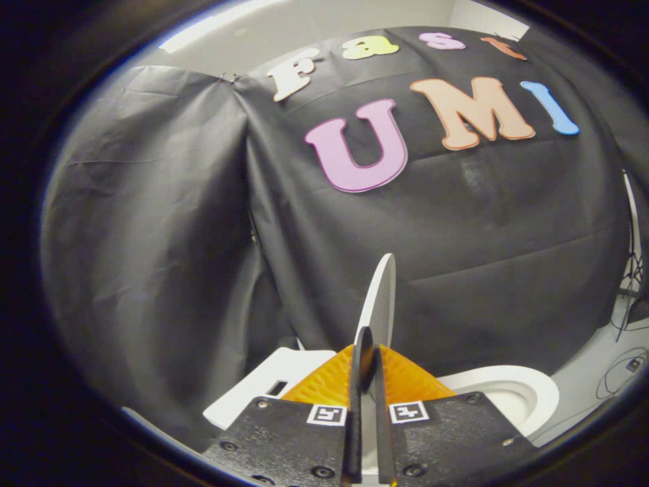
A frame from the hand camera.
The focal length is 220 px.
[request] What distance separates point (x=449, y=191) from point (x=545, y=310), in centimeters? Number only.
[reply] 52.8
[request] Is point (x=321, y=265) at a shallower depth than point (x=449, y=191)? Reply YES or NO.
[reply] NO
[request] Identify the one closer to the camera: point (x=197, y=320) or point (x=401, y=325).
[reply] point (x=197, y=320)
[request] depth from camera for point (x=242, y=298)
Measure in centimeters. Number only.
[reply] 56.4
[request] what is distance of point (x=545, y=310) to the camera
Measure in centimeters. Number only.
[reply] 35.4
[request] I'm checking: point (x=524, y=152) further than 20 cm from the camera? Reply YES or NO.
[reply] YES
